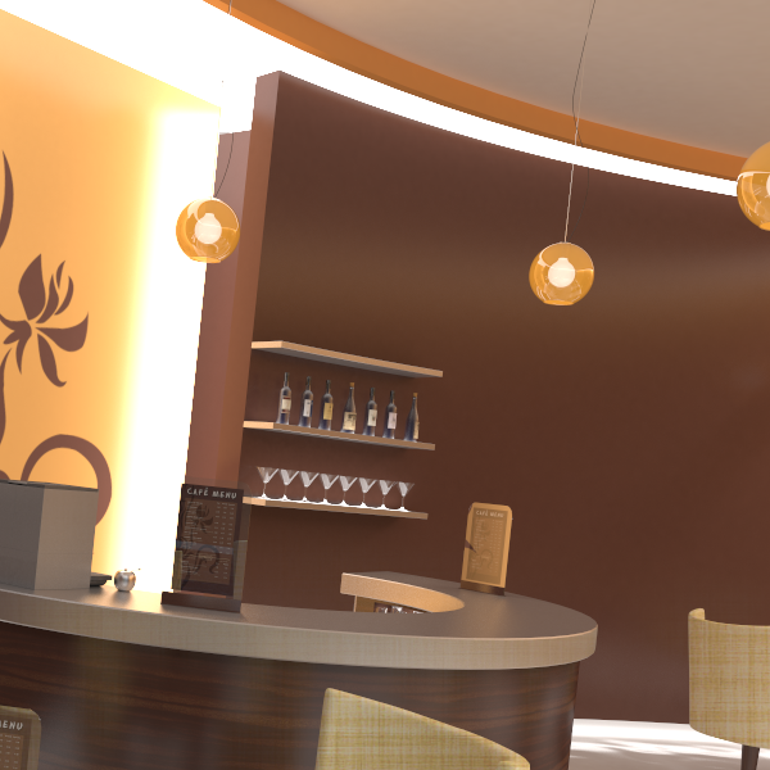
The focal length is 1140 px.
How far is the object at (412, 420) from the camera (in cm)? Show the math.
Edge pixels: (416, 393), (410, 441)
Physical span ≈ 29.4 cm
Apparent span = √((416 − 410)² + (441 − 393)²) = 48 px
Distance from the camera = focal length × physical span / apparent span = 1140 × 29.4 / 48 = 698.2 cm
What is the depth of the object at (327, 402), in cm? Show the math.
Edge pixels: (330, 380), (324, 430)
Physical span ≈ 28.8 cm
Apparent span = √((330 − 324)² + (430 − 380)²) = 50 px
Distance from the camera = focal length × physical span / apparent span = 1140 × 28.8 / 50 = 656.6 cm
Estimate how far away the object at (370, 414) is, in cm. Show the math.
Edge pixels: (373, 388), (368, 436)
Physical span ≈ 28.8 cm
Apparent span = √((373 − 368)² + (436 − 388)²) = 48 px
Distance from the camera = focal length × physical span / apparent span = 1140 × 28.8 / 48 = 684.0 cm
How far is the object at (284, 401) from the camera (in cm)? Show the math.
Edge pixels: (289, 375), (281, 424)
Physical span ≈ 28.1 cm
Apparent span = √((289 − 281)² + (424 − 375)²) = 50 px
Distance from the camera = focal length × physical span / apparent span = 1140 × 28.1 / 50 = 640.7 cm
